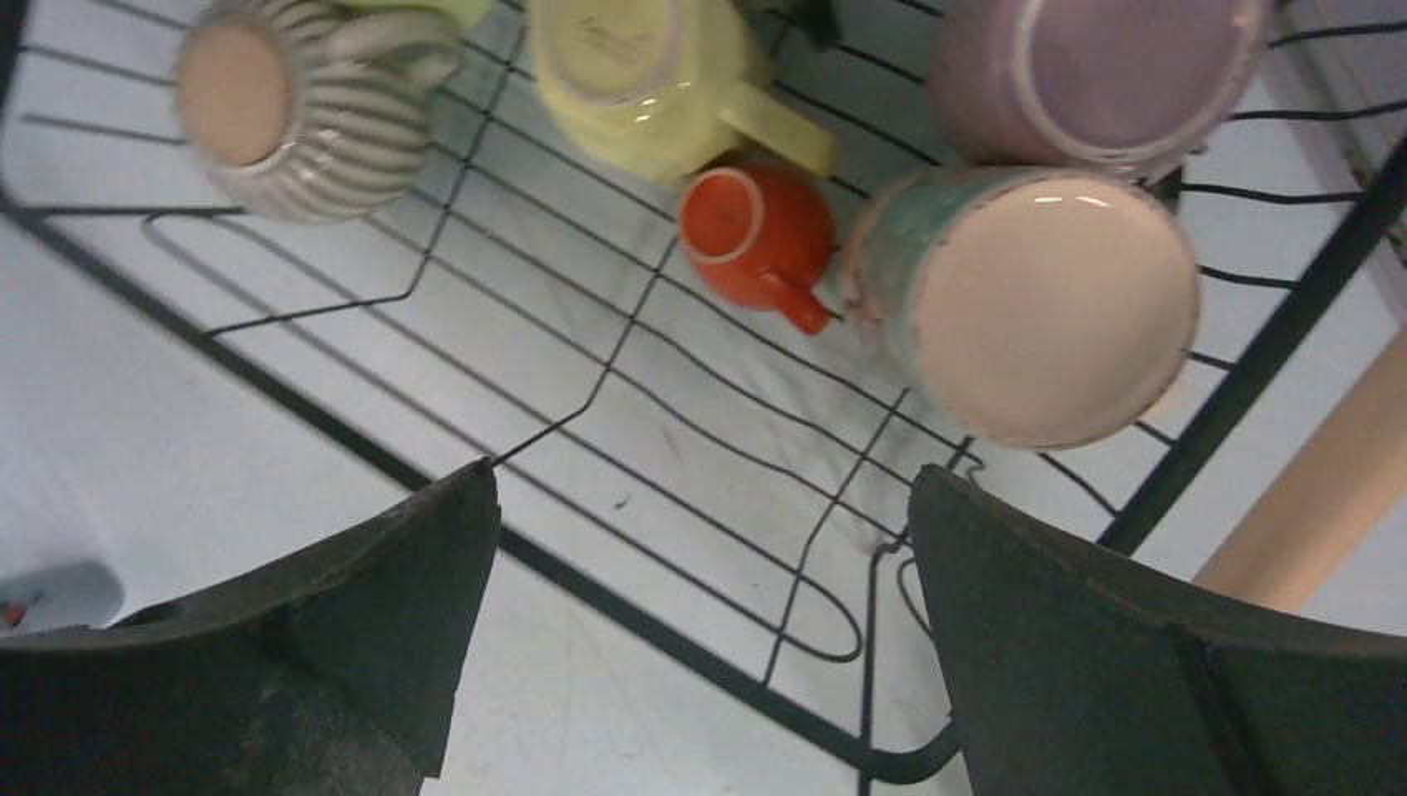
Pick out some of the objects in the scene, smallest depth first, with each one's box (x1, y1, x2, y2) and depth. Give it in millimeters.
1. wooden rod: [1193, 330, 1407, 612]; 155 mm
2. teal white mug: [840, 167, 1200, 449]; 187 mm
3. pink mug: [929, 0, 1271, 179]; 220 mm
4. yellow mug: [529, 0, 836, 182]; 237 mm
5. red mug: [679, 164, 835, 335]; 281 mm
6. striped gray mug: [176, 0, 461, 222]; 297 mm

